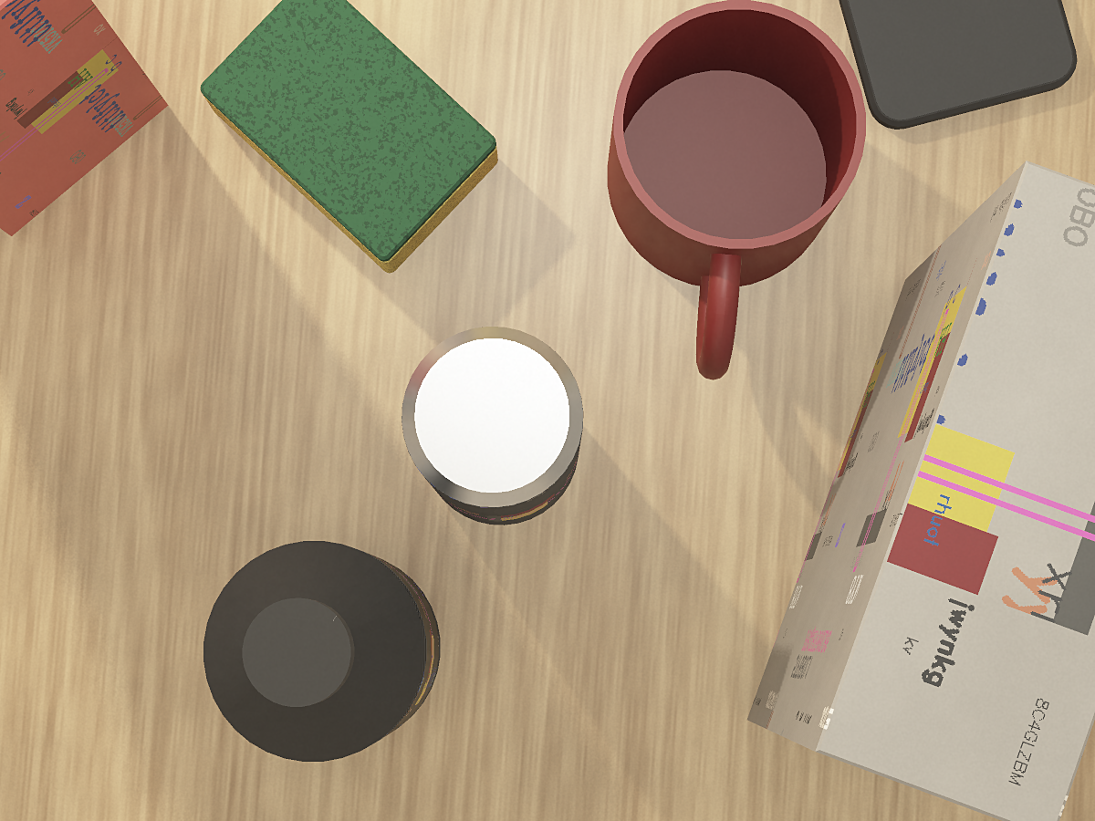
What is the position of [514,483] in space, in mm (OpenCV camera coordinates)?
(-10, 21, 730)

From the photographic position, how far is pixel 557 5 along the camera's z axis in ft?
2.881

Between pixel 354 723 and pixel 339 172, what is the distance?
0.662 feet

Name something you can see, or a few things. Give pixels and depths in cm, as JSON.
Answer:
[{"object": "bottle", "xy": [319, 650], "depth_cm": 69.6}, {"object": "sponge", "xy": [351, 125], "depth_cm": 84.0}]

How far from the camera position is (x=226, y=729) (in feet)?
2.811

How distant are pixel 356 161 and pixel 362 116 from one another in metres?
0.015

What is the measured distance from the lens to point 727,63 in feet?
2.824

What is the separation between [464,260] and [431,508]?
0.284ft

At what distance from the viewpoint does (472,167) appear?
839mm

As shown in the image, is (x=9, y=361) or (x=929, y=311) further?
(x=9, y=361)

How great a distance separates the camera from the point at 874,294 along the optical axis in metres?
0.869

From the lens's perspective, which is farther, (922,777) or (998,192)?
(998,192)

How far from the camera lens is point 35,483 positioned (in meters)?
0.864

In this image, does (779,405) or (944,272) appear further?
(779,405)

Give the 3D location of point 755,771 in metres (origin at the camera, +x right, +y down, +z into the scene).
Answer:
(0.070, 0.122, 0.855)

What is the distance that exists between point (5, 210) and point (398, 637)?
218mm

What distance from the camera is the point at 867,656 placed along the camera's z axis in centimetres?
63.6

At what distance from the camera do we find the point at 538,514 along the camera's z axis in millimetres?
856
